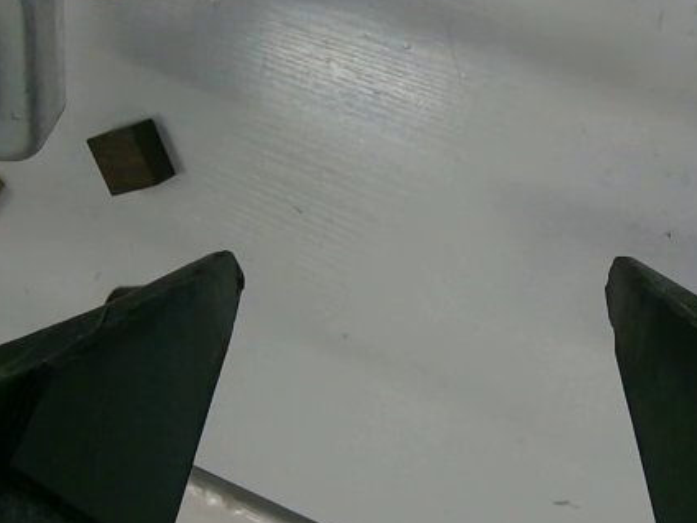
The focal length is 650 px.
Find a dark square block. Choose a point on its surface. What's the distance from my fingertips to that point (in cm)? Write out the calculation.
Where the fingertips would meet: pixel (421, 267), depth: about 14.9 cm
Dark square block: pixel (129, 153), depth: about 30.0 cm
Ahead = object depth - fingertip depth = 30.0 - 14.9 = 15.1 cm
Right of the fingertips: about -14.2 cm
Down from the fingertips: about -3.4 cm
Distance = sqrt(ahead^2 + right^2 + down^2) = sqrt(15.1^2 + (-14.2)^2 + (-3.4)^2) = 21.0 cm
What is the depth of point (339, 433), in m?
0.347
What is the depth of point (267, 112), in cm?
28.9
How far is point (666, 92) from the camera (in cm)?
24.0
